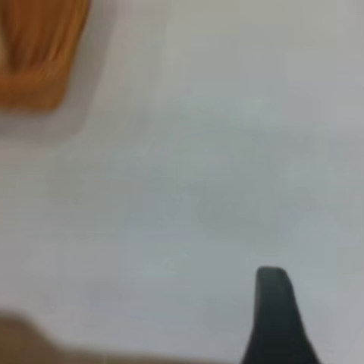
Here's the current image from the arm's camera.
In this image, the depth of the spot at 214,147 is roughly four hundred ninety-seven millimetres.
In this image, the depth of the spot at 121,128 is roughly five hundred five millimetres.
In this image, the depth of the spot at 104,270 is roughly four hundred thirty-one millimetres.
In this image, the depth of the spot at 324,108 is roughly five hundred twenty-three millimetres.
